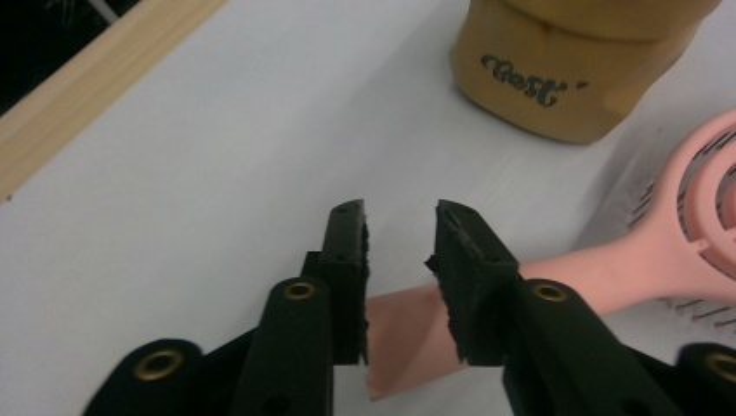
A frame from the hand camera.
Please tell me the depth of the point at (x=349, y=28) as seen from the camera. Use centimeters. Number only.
21.2

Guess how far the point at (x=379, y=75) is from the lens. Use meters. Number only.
0.195

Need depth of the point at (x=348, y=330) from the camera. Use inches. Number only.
3.1

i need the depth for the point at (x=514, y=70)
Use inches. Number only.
5.4

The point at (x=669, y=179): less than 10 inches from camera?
Yep.

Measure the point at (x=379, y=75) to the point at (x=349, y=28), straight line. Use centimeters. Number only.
4.0

